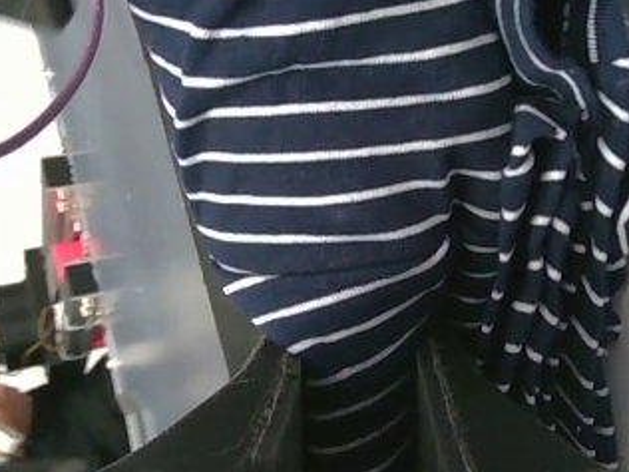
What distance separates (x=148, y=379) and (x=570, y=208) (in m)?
0.489

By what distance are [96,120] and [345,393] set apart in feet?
1.607

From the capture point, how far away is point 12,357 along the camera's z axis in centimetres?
100.3

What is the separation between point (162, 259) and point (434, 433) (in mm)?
363

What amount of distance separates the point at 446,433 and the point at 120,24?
0.384 m

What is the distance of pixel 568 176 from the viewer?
105 millimetres

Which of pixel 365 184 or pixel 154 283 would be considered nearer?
pixel 365 184

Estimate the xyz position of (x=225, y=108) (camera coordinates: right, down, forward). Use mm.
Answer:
(-12, -17, 107)

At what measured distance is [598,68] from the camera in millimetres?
101

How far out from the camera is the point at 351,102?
0.337ft

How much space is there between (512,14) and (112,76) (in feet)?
1.365

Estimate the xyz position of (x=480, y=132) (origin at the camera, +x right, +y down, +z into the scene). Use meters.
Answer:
(0.022, -0.014, 0.104)

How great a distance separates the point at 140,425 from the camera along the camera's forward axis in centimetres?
64.7

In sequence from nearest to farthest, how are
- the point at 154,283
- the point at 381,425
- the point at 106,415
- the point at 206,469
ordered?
the point at 206,469, the point at 381,425, the point at 154,283, the point at 106,415

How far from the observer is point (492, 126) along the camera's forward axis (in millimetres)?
104

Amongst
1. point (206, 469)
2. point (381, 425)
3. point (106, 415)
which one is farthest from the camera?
point (106, 415)

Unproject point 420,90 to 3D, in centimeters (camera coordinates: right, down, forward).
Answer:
(1.4, -1.9, 10.2)

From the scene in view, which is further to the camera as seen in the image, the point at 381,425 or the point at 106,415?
the point at 106,415

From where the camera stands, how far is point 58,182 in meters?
0.775

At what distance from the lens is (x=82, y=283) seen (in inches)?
29.59

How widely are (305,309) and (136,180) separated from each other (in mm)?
368

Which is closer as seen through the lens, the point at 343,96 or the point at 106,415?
the point at 343,96

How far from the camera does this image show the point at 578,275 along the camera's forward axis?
0.113 metres
